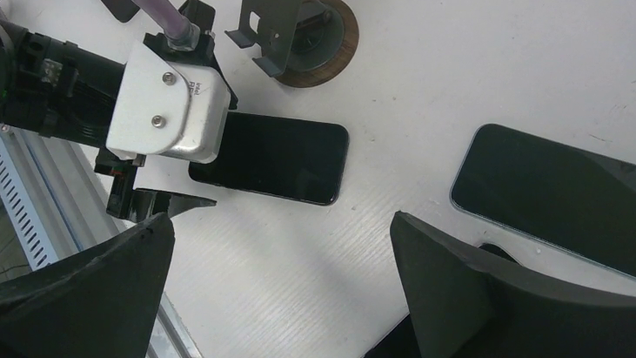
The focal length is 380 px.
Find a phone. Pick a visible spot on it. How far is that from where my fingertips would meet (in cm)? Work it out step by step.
Where the fingertips would meet: pixel (282, 221), depth ≈ 14.9 cm
Phone: pixel (281, 159), depth ≈ 33.6 cm
Forward = object depth - fingertip depth = 33.6 - 14.9 = 18.7 cm
Right of the fingertips ≈ -0.3 cm
Down from the fingertips ≈ -3.3 cm
Straight-line distance = sqrt(forward^2 + right^2 + down^2) = sqrt(18.7^2 + (-0.3)^2 + (-3.3)^2) = 19.0 cm
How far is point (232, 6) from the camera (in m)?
0.397
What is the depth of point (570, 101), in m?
0.272
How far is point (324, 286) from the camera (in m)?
0.305
